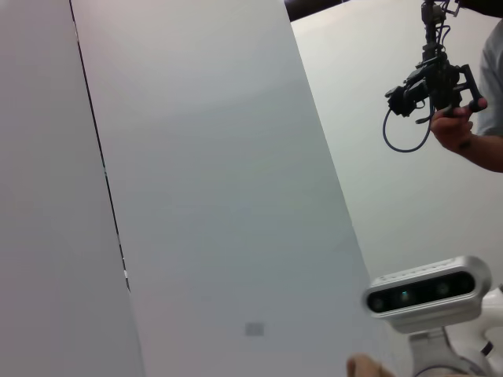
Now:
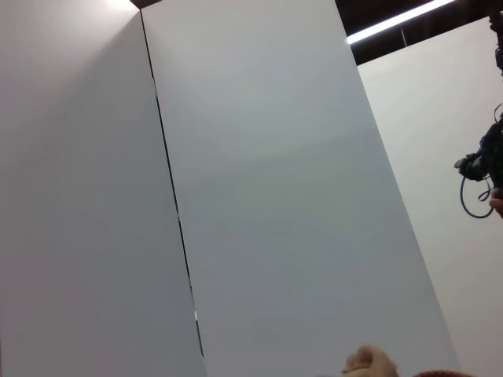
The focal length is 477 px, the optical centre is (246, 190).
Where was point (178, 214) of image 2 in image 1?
[104, 169]
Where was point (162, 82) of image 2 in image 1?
[84, 26]
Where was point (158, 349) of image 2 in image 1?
[82, 305]
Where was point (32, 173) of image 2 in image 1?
out of view
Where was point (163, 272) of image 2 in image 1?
[88, 227]
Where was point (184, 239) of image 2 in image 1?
[111, 193]
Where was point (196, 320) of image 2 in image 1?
[126, 278]
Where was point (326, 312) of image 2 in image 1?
[255, 263]
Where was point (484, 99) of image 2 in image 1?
[414, 58]
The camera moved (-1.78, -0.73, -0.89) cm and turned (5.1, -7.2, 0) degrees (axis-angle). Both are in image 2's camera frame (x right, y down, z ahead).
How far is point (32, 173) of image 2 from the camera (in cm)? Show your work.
Same point in image 1: out of view, so can't triangulate
Depth by eye ≈ 60.0 cm
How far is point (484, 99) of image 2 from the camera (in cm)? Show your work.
Same point in image 1: (414, 58)
Lens distortion: small
With the camera's turn undone = (414, 58) rotated by (-5.1, 7.2, 0) degrees = (480, 97)
Parallax in x = 480 - 484 = -4 px, too small to triangulate
Depth by eye ≈ 241.9 cm
